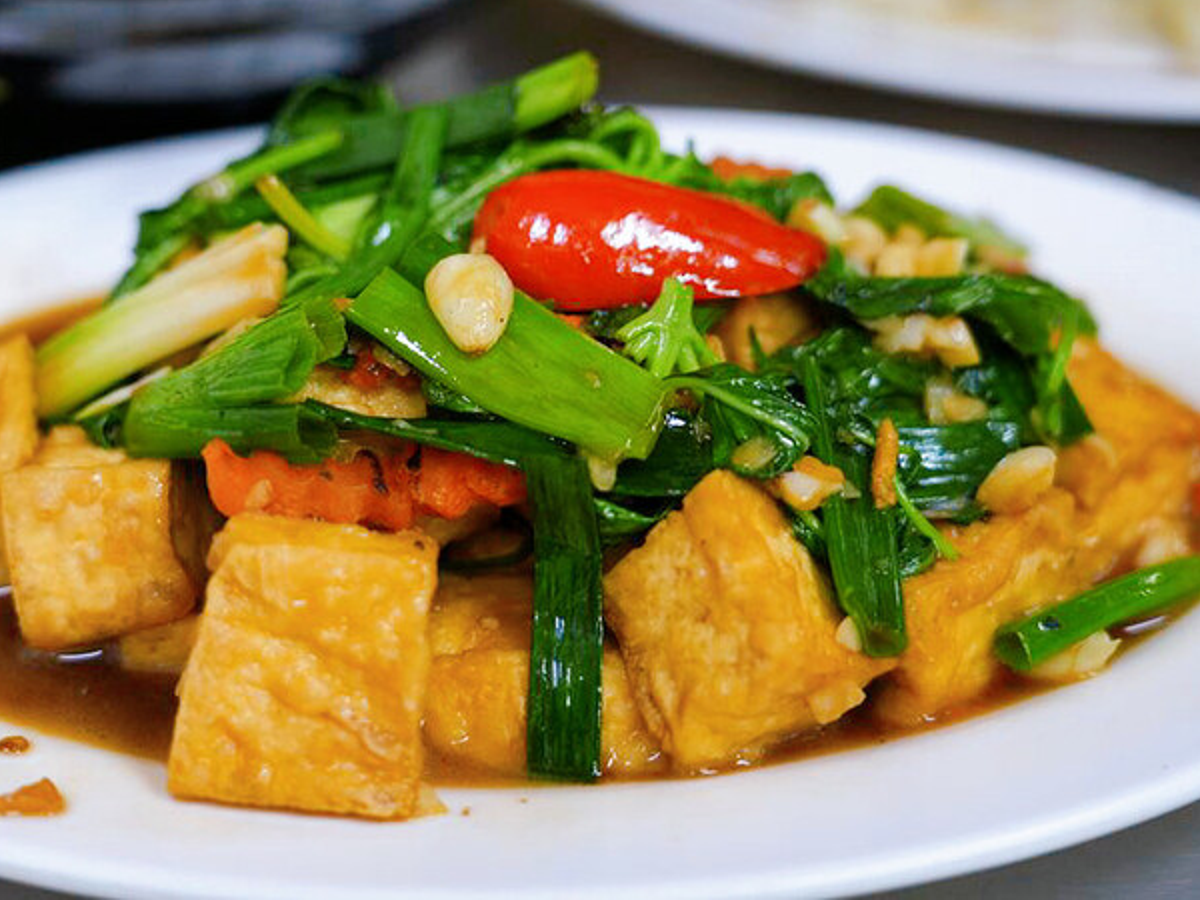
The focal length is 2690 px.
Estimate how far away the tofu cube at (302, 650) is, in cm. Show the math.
Edges: (300, 521), (300, 813)
Real size ≈ 4.4 cm
Size in the image = 813 − 521 = 292 px
Depth = focal length × real size / size in the image = 2690 × 4.4 / 292 = 40.5 cm
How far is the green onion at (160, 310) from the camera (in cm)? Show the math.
Edges: (34, 385), (287, 252)
Real size ≈ 4.6 cm
Size in the image = √((287 − 34)² + (385 − 252)²) = 286 px
Depth = focal length × real size / size in the image = 2690 × 4.6 / 286 = 43.3 cm
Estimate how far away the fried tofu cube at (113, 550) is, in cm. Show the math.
Edges: (91, 446), (91, 645)
Real size ≈ 3.2 cm
Size in the image = 645 − 446 = 199 px
Depth = focal length × real size / size in the image = 2690 × 3.2 / 199 = 43.3 cm
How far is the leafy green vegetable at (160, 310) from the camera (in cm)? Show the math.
Edges: (34, 380), (286, 252)
Real size ≈ 4.6 cm
Size in the image = √((286 − 34)² + (380 − 252)²) = 283 px
Depth = focal length × real size / size in the image = 2690 × 4.6 / 283 = 43.7 cm
